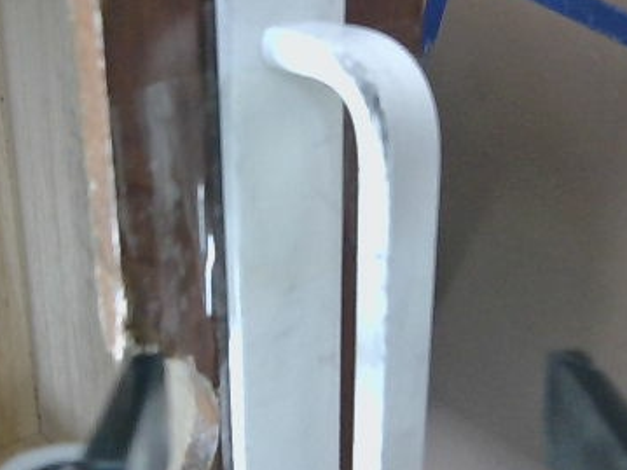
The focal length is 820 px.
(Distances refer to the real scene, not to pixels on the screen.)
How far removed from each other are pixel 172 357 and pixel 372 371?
3.8 centimetres

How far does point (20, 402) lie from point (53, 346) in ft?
0.153

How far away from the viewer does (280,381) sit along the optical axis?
169 mm

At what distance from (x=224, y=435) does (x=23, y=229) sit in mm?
236

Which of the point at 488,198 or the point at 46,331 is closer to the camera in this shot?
the point at 488,198

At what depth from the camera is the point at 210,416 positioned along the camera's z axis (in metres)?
0.166

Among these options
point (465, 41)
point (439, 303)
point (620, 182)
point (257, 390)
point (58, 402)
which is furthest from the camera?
point (58, 402)

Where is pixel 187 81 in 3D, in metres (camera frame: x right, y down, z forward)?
(-0.022, -0.026, 0.139)

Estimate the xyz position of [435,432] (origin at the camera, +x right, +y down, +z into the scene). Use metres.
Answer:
(0.055, 0.089, 0.377)

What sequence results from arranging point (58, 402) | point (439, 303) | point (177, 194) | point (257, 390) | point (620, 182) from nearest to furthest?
1. point (177, 194)
2. point (257, 390)
3. point (620, 182)
4. point (439, 303)
5. point (58, 402)

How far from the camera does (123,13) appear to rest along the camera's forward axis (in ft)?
0.418

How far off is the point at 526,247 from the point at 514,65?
6.8 centimetres

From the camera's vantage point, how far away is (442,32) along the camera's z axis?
31.4 centimetres

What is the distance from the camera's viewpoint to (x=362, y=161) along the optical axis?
133 millimetres

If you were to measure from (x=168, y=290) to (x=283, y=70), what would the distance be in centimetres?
4.5

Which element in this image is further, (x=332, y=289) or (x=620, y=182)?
(x=620, y=182)

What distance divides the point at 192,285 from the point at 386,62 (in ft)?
0.181

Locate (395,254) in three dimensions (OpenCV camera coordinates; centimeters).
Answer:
(1.4, 0.3, 13.7)

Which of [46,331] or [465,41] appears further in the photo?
[46,331]

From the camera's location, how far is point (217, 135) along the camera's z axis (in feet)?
0.477

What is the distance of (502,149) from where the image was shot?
1.007ft

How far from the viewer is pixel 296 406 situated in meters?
0.174

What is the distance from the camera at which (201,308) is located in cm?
15.6
